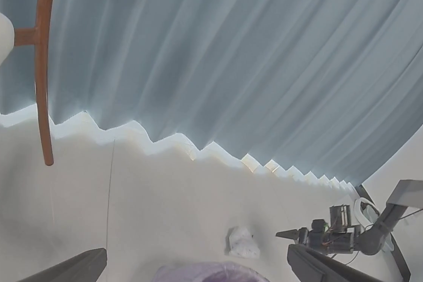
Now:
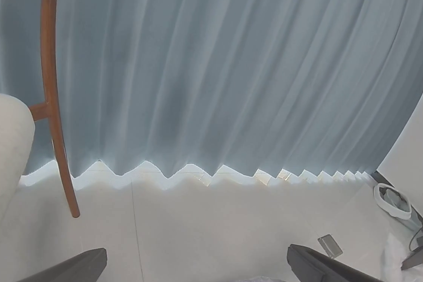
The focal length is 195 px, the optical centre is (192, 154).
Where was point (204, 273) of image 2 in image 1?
[172, 248]
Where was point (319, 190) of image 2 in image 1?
[303, 189]
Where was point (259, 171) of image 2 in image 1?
[248, 156]
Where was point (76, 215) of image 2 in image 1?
[49, 163]
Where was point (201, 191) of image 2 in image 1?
[185, 163]
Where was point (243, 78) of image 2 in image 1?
[254, 53]
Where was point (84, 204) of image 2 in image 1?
[60, 153]
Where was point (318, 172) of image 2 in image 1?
[306, 171]
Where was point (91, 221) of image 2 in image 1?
[64, 172]
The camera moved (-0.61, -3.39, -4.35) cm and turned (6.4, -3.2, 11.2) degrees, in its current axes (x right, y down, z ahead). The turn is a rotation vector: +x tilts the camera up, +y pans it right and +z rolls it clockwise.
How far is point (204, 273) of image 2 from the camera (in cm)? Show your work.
Same point in image 1: (172, 248)
Lens distortion: too large to triangulate
Depth ≈ 54.5 cm
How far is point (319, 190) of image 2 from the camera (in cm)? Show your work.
Same point in image 1: (303, 189)
Lens distortion: too large to triangulate
Depth ≈ 112.8 cm
